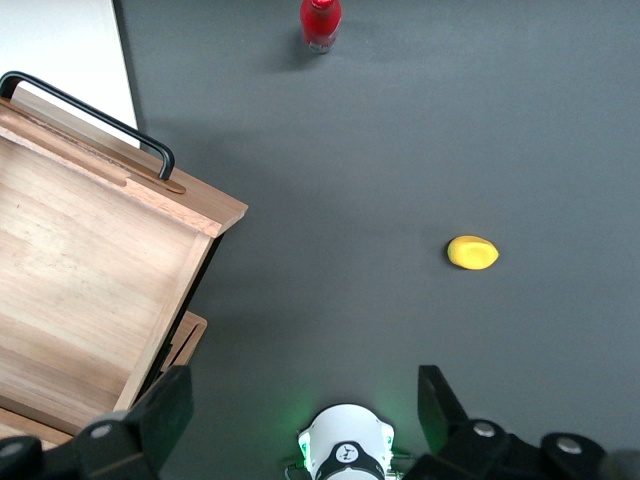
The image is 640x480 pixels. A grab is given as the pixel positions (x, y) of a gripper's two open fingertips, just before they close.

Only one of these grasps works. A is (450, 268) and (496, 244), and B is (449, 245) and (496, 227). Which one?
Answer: A

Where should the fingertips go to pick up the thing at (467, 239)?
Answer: [[446, 263], [491, 240]]

